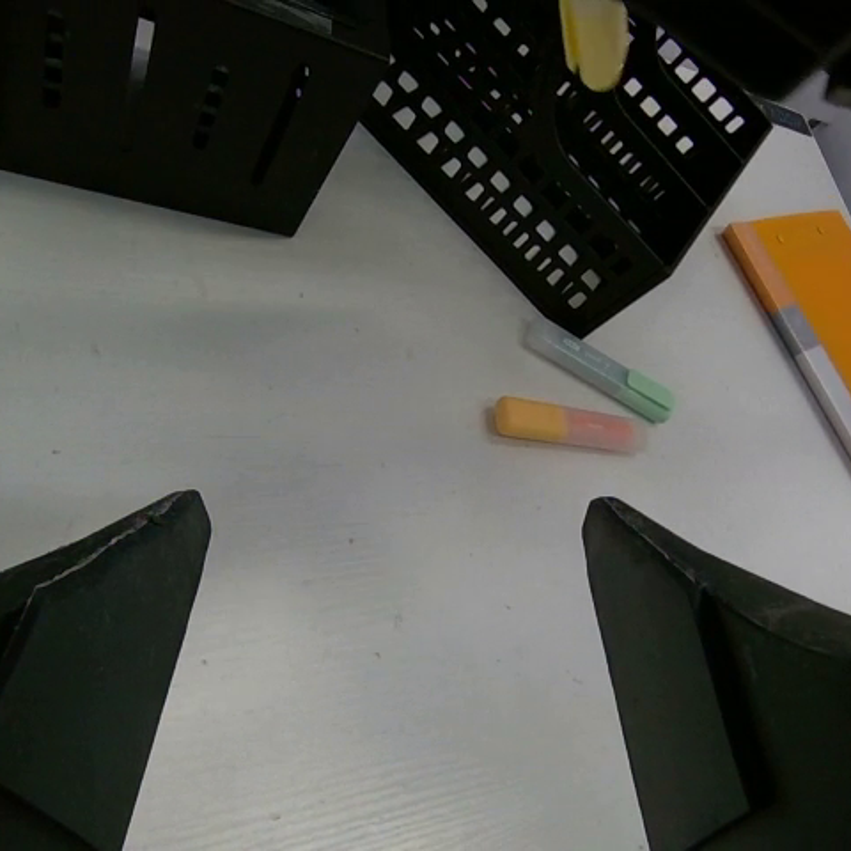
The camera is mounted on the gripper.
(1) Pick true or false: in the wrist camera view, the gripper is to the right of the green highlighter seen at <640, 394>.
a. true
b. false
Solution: b. false
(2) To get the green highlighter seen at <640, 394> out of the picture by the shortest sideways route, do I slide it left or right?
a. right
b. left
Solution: a. right
